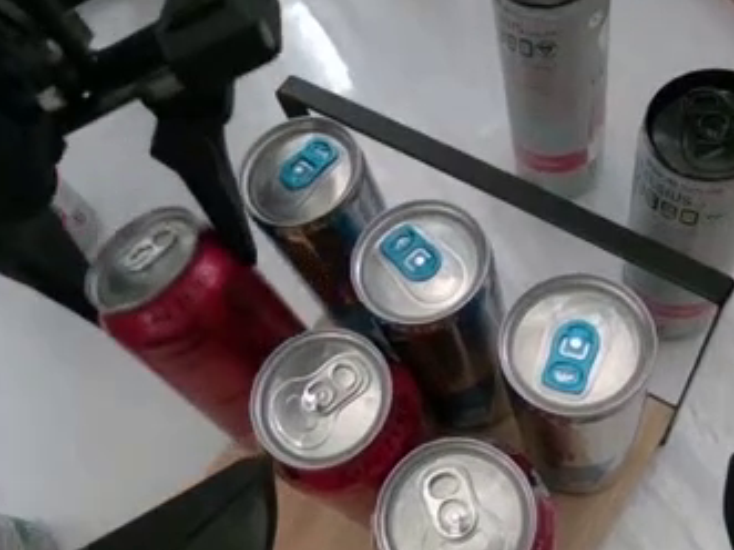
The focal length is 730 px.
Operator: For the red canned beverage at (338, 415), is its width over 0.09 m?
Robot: No
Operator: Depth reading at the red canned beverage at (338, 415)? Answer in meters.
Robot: About 0.259 m
